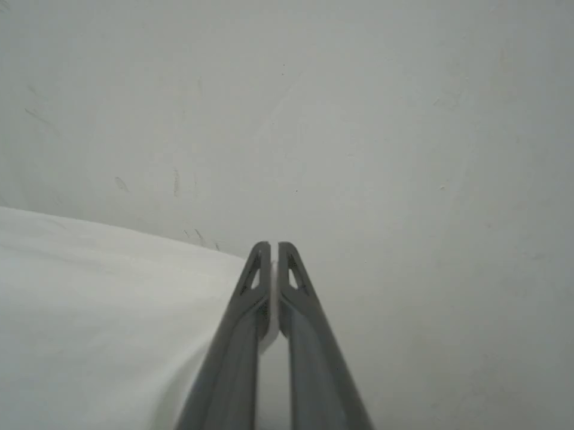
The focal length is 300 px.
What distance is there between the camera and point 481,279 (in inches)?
11.72

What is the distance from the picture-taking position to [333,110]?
0.304 meters

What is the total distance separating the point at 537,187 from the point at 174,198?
0.348 metres

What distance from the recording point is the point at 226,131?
314 millimetres

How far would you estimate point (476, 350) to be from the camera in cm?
31.3

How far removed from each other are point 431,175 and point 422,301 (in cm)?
12.6

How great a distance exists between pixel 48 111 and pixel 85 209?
0.372 feet

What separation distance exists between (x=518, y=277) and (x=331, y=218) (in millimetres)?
194

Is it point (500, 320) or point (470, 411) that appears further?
point (470, 411)

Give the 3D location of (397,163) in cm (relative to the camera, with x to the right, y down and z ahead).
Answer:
(11.0, -5.1, 29.9)

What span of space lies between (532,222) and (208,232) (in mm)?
317

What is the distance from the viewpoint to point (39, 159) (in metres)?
0.302

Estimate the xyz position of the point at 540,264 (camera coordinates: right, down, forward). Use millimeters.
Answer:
(249, 49, 292)

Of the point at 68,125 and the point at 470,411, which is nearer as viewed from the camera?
the point at 68,125

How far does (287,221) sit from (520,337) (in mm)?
264

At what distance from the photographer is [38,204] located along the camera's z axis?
322 millimetres

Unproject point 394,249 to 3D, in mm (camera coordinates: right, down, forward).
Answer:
(108, 35, 301)

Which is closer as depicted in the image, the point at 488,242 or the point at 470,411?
the point at 488,242

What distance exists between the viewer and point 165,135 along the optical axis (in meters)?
0.320

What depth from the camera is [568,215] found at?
277 mm

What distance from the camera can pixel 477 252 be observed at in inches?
11.83
